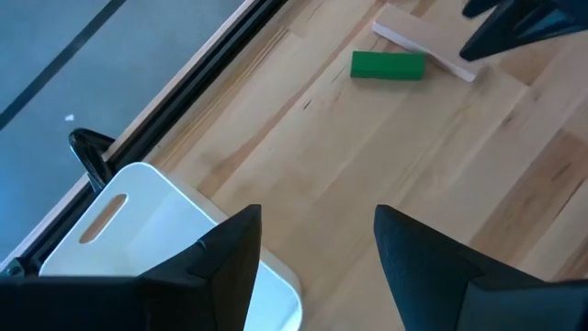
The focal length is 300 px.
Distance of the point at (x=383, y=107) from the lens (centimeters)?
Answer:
32 cm.
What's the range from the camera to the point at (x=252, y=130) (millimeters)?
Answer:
333 mm.
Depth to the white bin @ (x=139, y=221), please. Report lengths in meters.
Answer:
0.31 m.
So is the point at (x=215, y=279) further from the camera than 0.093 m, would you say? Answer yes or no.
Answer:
No.
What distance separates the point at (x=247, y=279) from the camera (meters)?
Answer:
0.09 m.
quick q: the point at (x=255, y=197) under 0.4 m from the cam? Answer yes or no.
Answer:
Yes.
